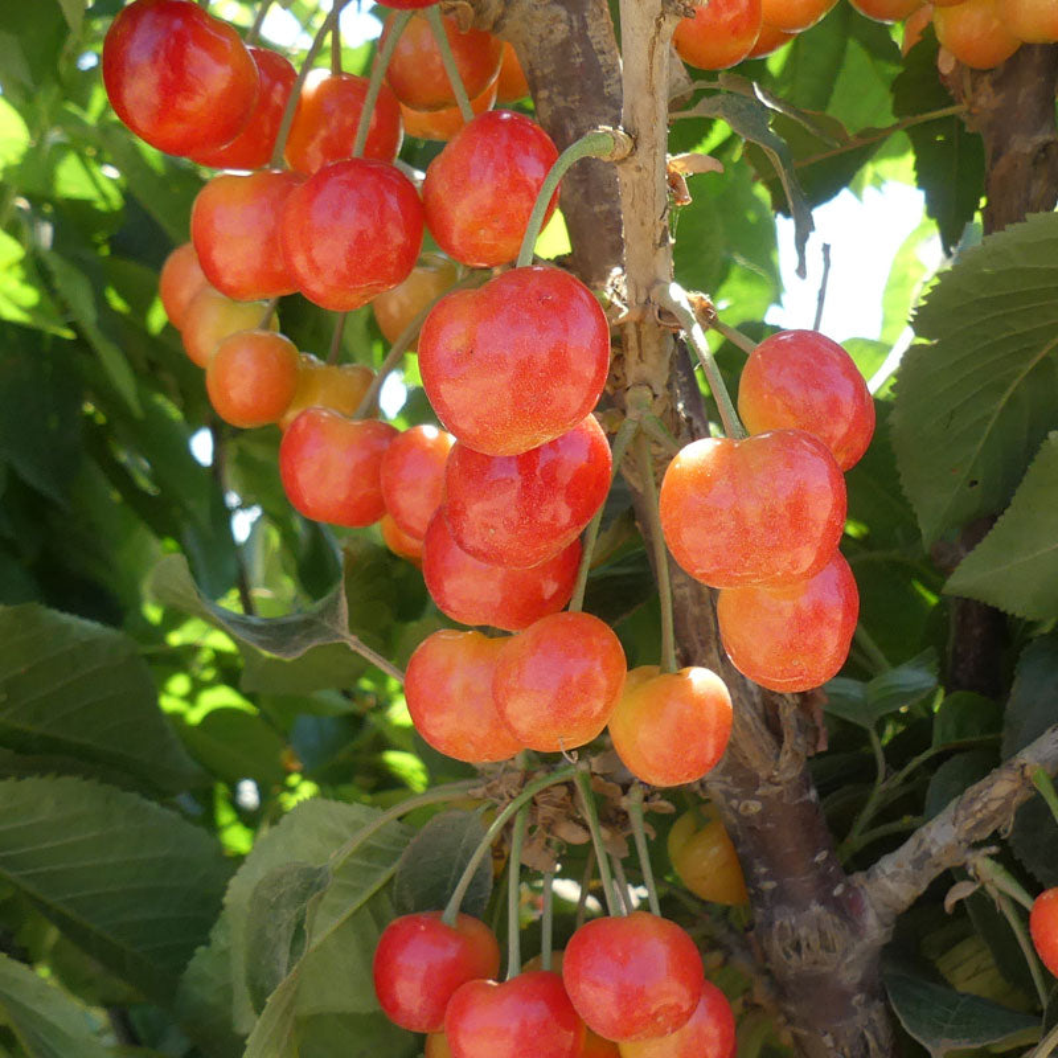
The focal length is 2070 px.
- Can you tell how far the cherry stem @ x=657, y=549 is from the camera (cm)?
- 28.4 centimetres.
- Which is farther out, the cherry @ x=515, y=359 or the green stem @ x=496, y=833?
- The green stem.
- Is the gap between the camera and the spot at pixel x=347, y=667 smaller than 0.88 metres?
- Yes.
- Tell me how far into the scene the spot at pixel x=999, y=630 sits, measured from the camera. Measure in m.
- 0.379 metres.
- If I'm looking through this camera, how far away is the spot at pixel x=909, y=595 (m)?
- 0.422 metres.
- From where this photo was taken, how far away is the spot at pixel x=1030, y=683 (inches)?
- 13.2 inches.
